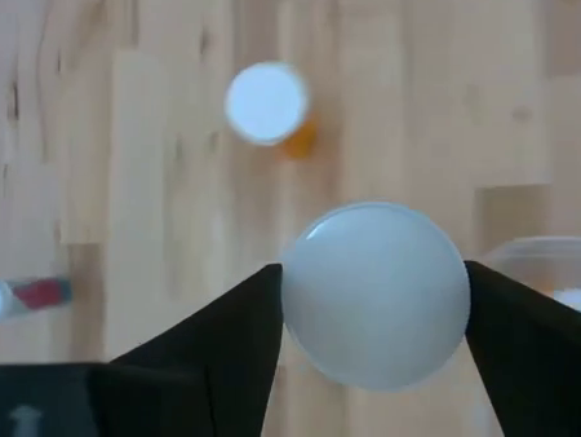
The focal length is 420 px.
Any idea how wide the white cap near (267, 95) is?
Edge to edge, the white cap near (267, 95) spans 46 millimetres.

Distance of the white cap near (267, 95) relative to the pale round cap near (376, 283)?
As the crow flies, the pale round cap near (376, 283) to the white cap near (267, 95) is 165 millimetres.

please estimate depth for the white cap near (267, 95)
In this image, the depth of the white cap near (267, 95) is roughly 234 millimetres.

